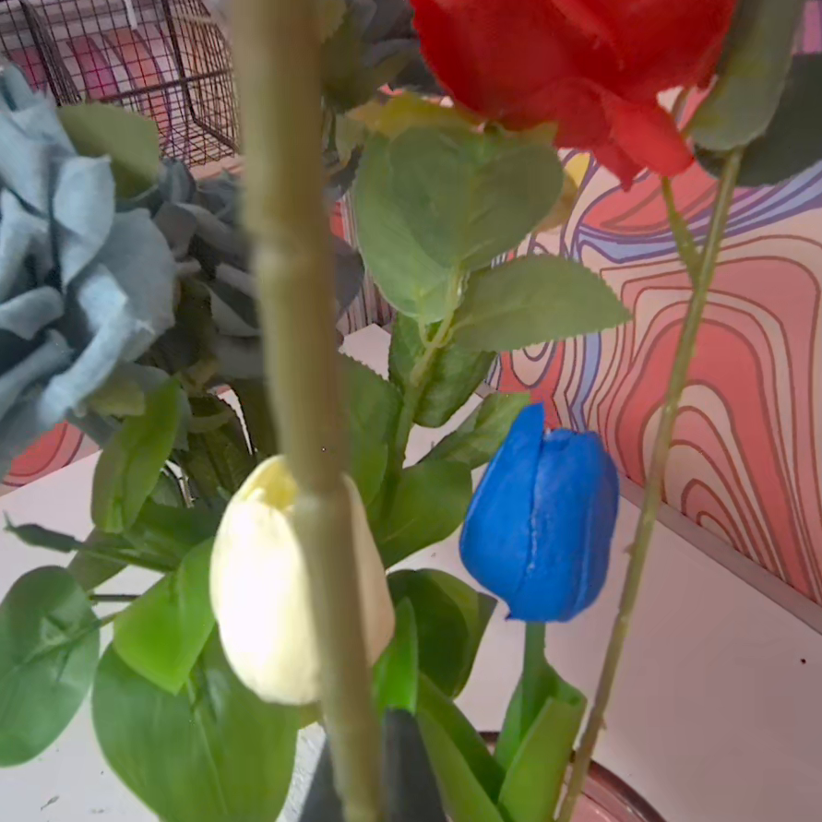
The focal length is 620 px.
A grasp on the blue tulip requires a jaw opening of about 3.3 cm.
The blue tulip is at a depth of 13.8 cm.
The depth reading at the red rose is 11.8 cm.
